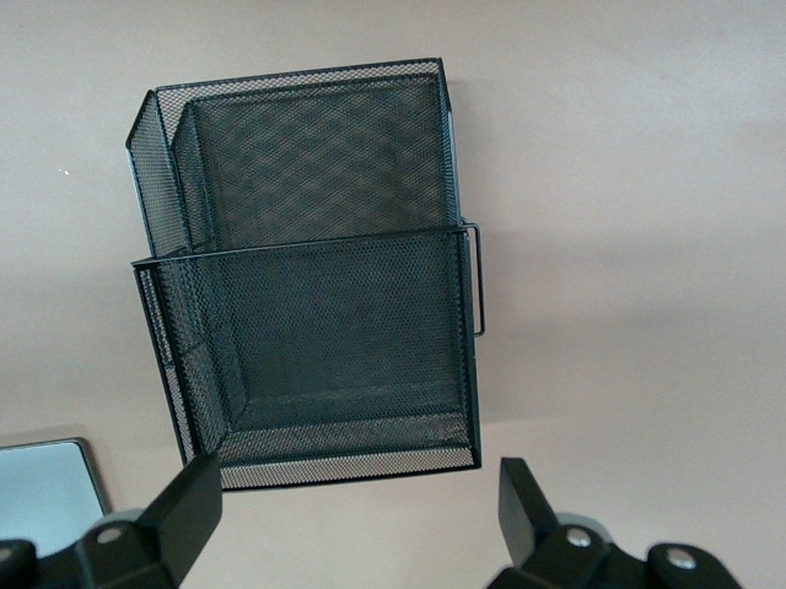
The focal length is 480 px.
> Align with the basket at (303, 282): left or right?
I'd say left.
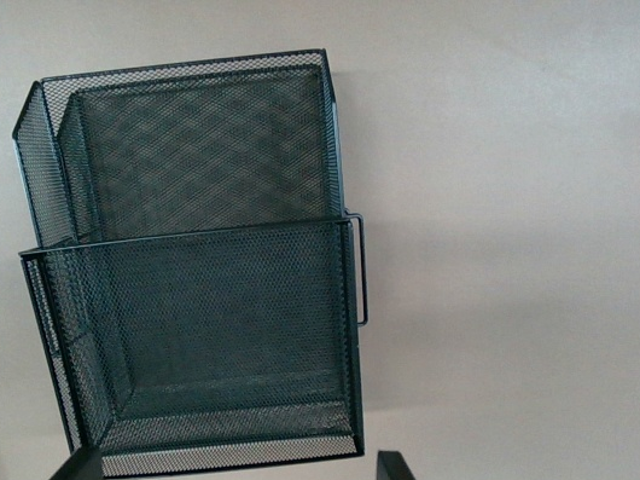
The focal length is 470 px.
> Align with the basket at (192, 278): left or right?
I'd say left.
